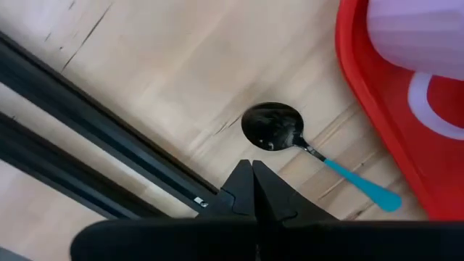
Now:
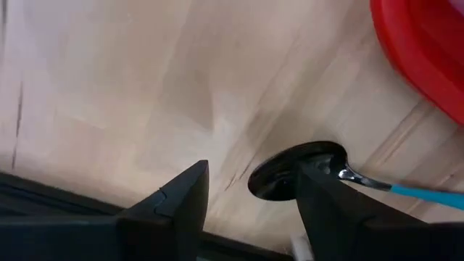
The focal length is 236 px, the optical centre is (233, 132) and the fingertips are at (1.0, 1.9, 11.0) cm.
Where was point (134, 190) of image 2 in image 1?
[148, 115]
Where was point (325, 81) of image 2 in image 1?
[302, 72]
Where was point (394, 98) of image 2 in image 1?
[339, 96]
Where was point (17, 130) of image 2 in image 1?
[83, 42]
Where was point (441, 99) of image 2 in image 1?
[366, 105]
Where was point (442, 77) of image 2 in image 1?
[366, 89]
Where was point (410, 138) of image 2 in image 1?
[342, 129]
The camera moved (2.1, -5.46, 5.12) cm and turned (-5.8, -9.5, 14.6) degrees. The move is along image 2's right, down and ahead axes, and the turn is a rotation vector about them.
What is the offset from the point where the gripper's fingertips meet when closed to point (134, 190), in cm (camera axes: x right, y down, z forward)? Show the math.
Match in image 1: (148, 115)
Lens distortion: small
Corrected for the turn = (148, 115) rotated by (5.8, 9.5, -14.6) degrees = (185, 109)
Shift in y = 109 − 190 = -81 px
Pixels from centre = 109 − 132 = -23 px
Depth = (focal length × move down − pixels from centre × move ahead) ÷ shift = (236 × (-5.46) − (-23) × 5.12) ÷ (-81) = (-1288.56 − (-117.76)) ÷ (-81) = -1170.8 ÷ (-81) = 14.5 cm
Right of the camera = (x − centre x) × depth ÷ focal length = (134 − 233) × 14.5 ÷ 236 = -6.1 cm
Down from the camera = (y − centre y) × depth ÷ focal length = (190 − 132) × 14.5 ÷ 236 = 3.6 cm
Offset = (right, down, depth) − fingertips = (-6.1, 3.6, 14.5) − (1.0, 1.9, 11.0) = (-7.1, 1.7, 3.5) cm
Between the fingers? no
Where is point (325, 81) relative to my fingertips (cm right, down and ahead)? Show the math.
Match in image 1: (302, 72)
Lens distortion: small
Corrected for the turn = (302, 72) rotated by (5.8, 9.5, -14.6) degrees = (327, 19)
Shift in y = 19 − 81 = -62 px
Pixels from centre = 19 − 132 = -113 px
Depth = (focal length × move down − pixels from centre × move ahead) ÷ shift = (236 × (-5.46) − (-113) × 5.12) ÷ (-62) = (-1288.56 − (-578.56)) ÷ (-62) = -710 ÷ (-62) = 11.5 cm
Right of the camera = (x − centre x) × depth ÷ focal length = (325 − 233) × 11.5 ÷ 236 = 4.5 cm
Down from the camera = (y − centre y) × depth ÷ focal length = (81 − 132) × 11.5 ÷ 236 = -2.5 cm
Offset = (right, down, depth) − fingertips = (4.5, -2.5, 11.5) − (1.0, 1.9, 11.0) = (3.5, -4.4, 0.5) cm
Between the fingers? no
